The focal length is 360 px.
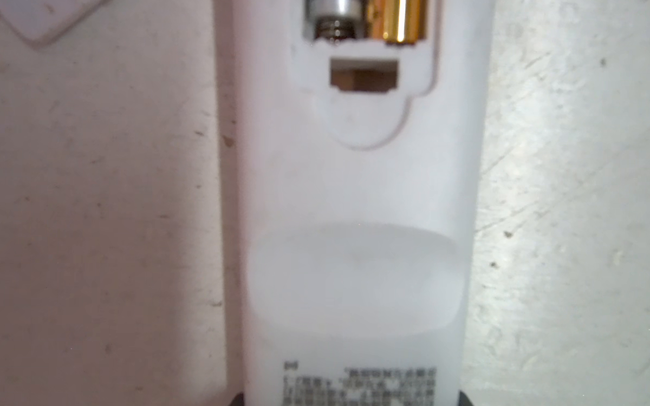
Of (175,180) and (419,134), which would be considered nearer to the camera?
(419,134)

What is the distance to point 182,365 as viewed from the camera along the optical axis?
0.10 m

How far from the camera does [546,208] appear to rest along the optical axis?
0.09 metres

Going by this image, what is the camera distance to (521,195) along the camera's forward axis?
0.09 m

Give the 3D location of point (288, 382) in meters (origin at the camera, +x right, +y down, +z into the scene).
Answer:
(-0.007, 0.036, 0.077)

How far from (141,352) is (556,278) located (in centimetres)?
10.8

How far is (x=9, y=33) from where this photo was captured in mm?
85

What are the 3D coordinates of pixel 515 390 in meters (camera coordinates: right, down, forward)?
(0.051, 0.047, 0.093)

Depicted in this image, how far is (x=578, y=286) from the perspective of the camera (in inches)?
3.48

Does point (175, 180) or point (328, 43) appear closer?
point (328, 43)

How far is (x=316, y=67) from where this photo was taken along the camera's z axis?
6.8 cm

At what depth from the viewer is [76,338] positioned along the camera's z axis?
3.81 inches

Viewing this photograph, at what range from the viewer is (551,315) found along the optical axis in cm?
9.0

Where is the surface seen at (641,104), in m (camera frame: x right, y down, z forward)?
(0.074, -0.021, 0.081)

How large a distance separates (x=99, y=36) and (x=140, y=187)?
0.03 meters

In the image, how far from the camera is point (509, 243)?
0.287ft

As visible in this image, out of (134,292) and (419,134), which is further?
(134,292)

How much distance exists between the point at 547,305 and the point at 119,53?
11.7 centimetres

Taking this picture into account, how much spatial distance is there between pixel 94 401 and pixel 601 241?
0.14m

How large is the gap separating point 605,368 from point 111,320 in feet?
0.42

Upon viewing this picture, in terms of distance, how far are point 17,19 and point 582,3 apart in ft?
0.41
